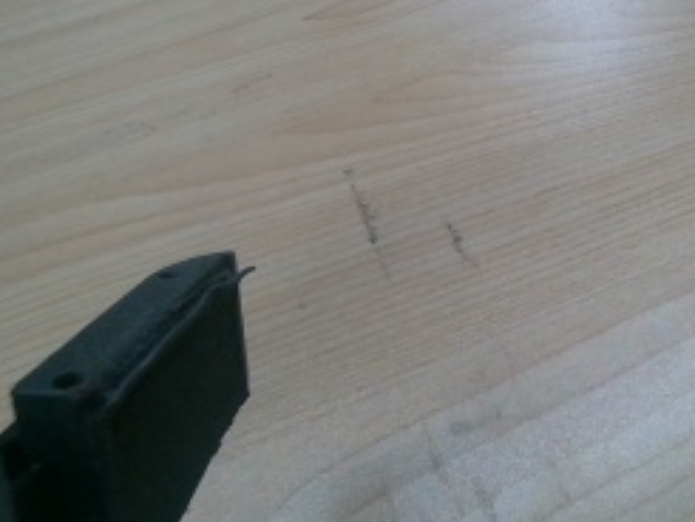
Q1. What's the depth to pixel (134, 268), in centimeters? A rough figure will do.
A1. 18 cm

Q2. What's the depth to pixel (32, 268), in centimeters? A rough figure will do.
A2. 19 cm

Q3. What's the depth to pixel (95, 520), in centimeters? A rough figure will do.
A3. 7 cm

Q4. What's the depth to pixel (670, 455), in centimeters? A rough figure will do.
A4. 13 cm

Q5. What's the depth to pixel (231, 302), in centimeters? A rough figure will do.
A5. 9 cm

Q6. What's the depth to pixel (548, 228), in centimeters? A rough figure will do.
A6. 16 cm

